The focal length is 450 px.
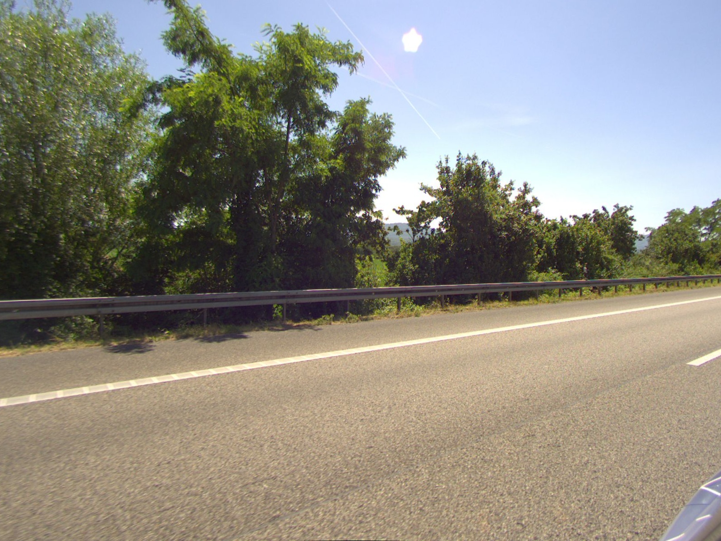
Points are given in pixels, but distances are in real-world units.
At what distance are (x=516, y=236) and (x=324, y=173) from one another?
10.7 metres

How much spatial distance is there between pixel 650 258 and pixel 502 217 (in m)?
28.3

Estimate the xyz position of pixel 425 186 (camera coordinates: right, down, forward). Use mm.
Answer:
(3065, -3798, 21099)

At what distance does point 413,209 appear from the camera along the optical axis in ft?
65.4

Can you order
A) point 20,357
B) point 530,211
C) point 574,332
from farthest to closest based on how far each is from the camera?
point 530,211 > point 574,332 > point 20,357

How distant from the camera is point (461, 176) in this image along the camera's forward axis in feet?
66.8

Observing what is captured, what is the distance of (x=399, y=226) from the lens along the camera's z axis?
20.4 meters

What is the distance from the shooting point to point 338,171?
46.7 feet

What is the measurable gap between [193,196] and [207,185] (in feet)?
1.99

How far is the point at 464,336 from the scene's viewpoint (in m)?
8.93

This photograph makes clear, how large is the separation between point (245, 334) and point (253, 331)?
1.56 feet

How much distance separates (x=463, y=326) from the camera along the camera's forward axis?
10.3 metres

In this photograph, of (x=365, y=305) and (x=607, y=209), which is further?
(x=607, y=209)

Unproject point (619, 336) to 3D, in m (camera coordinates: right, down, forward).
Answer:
(5.32, 1.30, 9.27)

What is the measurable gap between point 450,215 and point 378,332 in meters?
11.7

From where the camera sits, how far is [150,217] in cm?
1183

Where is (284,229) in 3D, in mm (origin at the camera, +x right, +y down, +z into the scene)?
(-2550, -1324, 14857)

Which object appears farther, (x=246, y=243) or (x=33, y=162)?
(x=246, y=243)

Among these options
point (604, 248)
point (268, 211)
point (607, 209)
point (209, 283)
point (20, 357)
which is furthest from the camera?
point (607, 209)

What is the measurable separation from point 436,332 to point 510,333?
1547mm

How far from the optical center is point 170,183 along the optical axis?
11.9 m

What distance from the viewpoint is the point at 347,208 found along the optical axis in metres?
14.8

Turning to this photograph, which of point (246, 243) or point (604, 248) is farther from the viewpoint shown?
point (604, 248)
